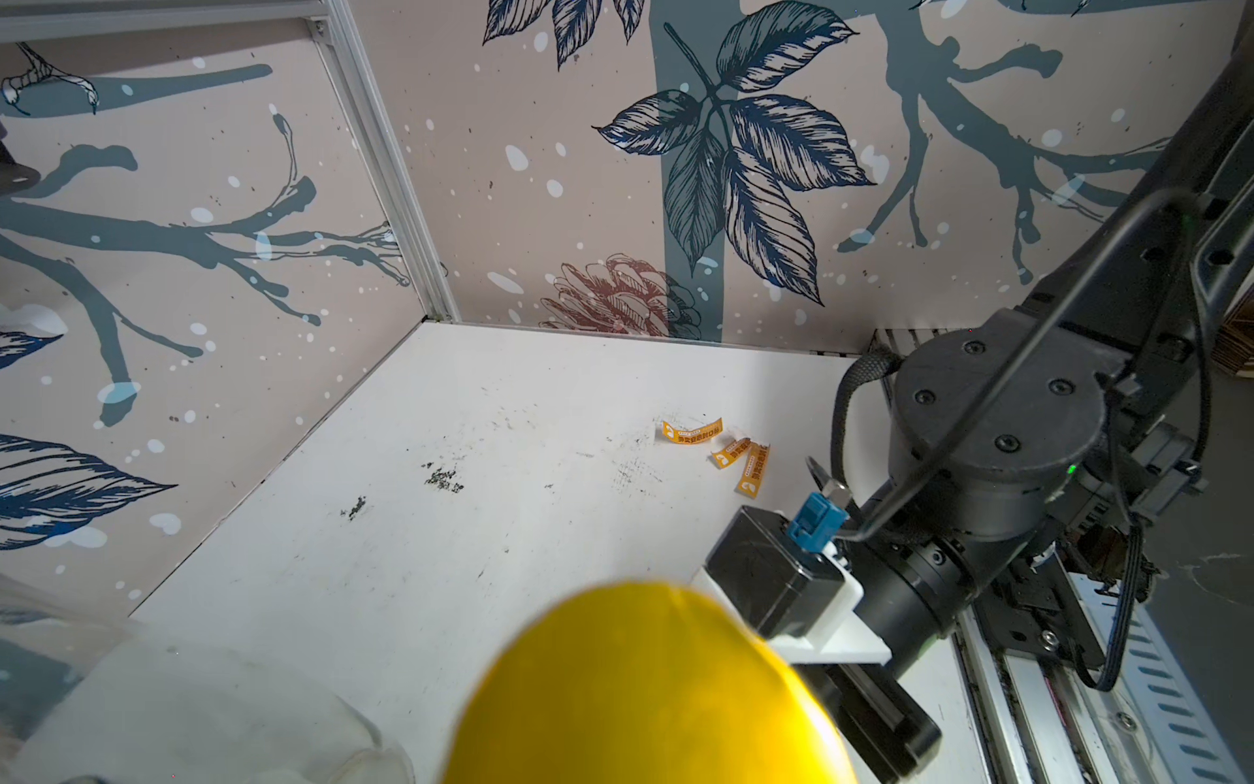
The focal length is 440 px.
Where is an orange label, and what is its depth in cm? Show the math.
Position in the image: (686, 436)
Edge pixels: (663, 433), (722, 430)
Apparent size = sqrt((722 - 663)**2 + (433 - 430)**2) = 59 px
Real size ~ 6.8 cm
Depth = focal length * real size / apparent size = 440 * 6.8 / 59 = 50.7 cm
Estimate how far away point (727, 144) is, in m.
0.52
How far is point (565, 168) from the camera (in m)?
0.59
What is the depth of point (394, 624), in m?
0.39
